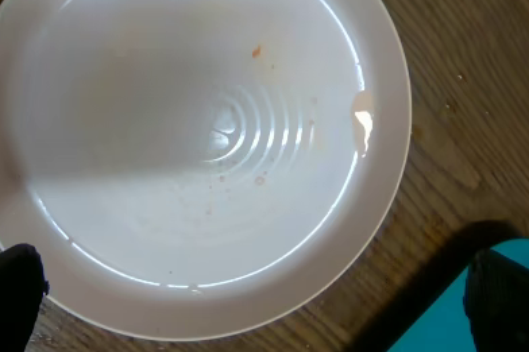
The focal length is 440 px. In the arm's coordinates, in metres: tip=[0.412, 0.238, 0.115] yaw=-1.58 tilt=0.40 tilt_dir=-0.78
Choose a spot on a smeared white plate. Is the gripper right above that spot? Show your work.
Smeared white plate: pixel (188, 107)
Spot straight below the gripper: (182, 145)
Error right in the image ≈ 0.003 m
Error up in the image ≈ 0.018 m
Image right, in the arm's axes = (cos(yaw), sin(yaw)) = (cos(-1.58), sin(-1.58)) = (-0.009, -1.000)
Image up, in the arm's axes = (-sin(yaw), cos(yaw)) = (1.000, -0.009)
Move = error right × image right + error up × image up = 0.003 × (-0.009, -1.000) + 0.018 × (1.000, -0.009) = (0.018, -0.003) m
Goal = tip + move = (0.412, 0.238) + (0.018, -0.003) = (0.430, 0.235) m
Length of the move = √(0.018² + (-0.003)²) = 0.018 m
Lined up (within 0.02 m)? 0.018 < 0.02, so yes
